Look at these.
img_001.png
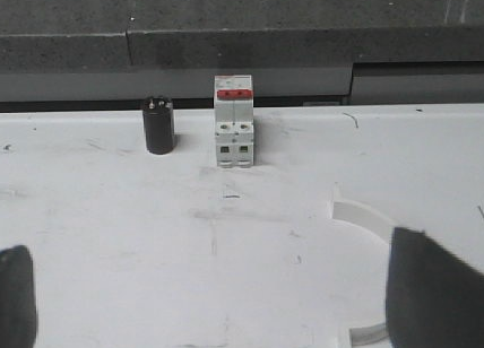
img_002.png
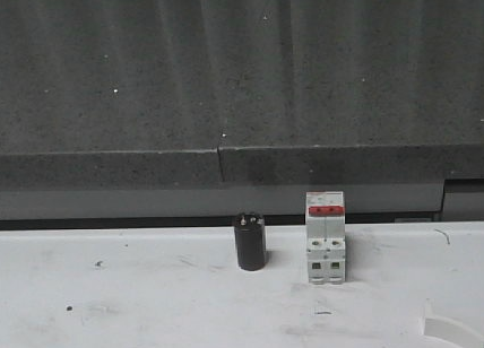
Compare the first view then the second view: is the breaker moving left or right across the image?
right
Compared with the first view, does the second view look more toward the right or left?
left
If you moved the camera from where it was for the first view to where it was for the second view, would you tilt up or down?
up
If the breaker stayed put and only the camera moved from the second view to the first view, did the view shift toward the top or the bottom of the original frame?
the bottom
